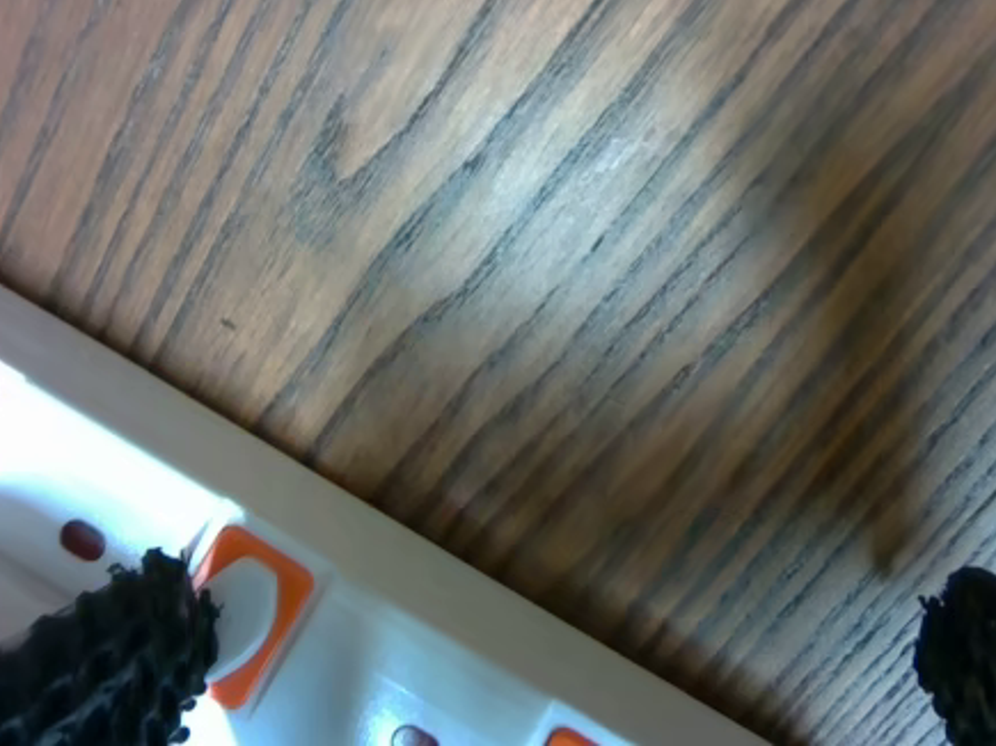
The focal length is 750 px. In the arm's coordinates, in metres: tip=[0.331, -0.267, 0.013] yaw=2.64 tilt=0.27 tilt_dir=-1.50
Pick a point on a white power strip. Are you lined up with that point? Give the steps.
White power strip: at (76, 447)
Where the gripper would land: (600, 530)
Offset right in the picture ≈ -0.073 m
Offset up in the picture ≈ 0.016 m
Picture right, in the arm's axes = (cos(yaw), sin(yaw)) = (cos(2.64), sin(2.64)) = (-0.877, 0.481)
Picture up, in the arm's axes = (-sin(yaw), cos(yaw)) = (-0.481, -0.877)
Move = offset right · picture right + offset up · picture up = -0.073 · (-0.877, 0.481) + 0.016 · (-0.481, -0.877) = (0.056, -0.049) m
Target = tip + move = (0.331, -0.267) + (0.056, -0.049) = (0.387, -0.316) m
Distance to move = √(0.056² + (-0.049)²) = 0.074 m
Lined up (within 0.02 m)? 0.074 ≥ 0.02, so no
